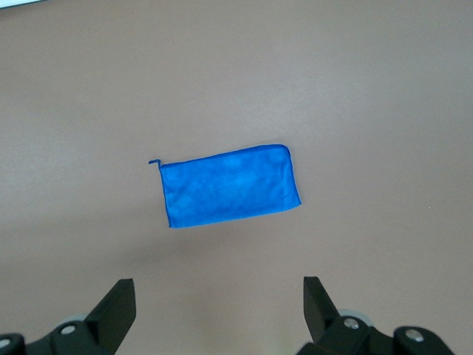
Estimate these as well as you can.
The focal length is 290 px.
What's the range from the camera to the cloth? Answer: 64.0 centimetres
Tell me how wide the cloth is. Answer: 15.0 centimetres
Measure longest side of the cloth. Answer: 29.1 centimetres
